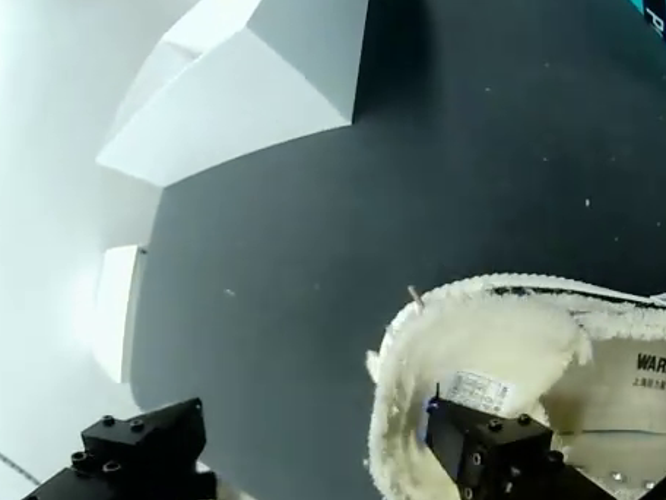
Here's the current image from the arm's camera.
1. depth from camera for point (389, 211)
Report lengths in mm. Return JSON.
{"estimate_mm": 236}
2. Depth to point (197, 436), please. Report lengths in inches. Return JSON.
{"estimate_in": 3.3}
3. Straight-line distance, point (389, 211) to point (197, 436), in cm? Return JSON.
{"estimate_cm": 19.9}
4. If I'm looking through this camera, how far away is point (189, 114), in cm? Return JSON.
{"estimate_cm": 27.2}
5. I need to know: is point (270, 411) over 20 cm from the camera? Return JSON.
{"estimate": true}
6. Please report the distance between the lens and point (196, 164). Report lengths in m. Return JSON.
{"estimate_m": 0.390}
